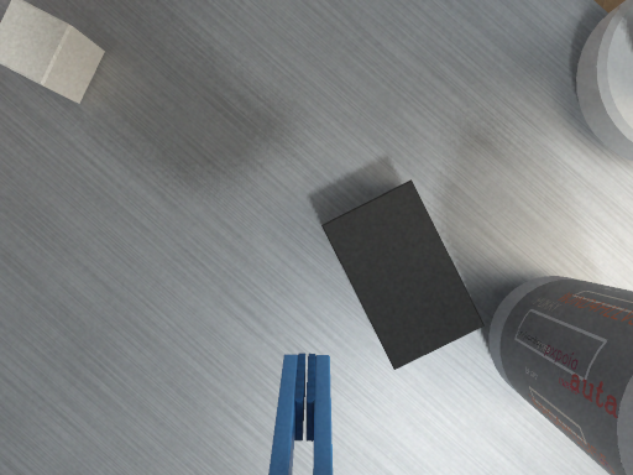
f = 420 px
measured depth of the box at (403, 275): 200 mm.
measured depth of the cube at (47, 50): 199 mm.
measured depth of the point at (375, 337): 230 mm.
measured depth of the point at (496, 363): 223 mm.
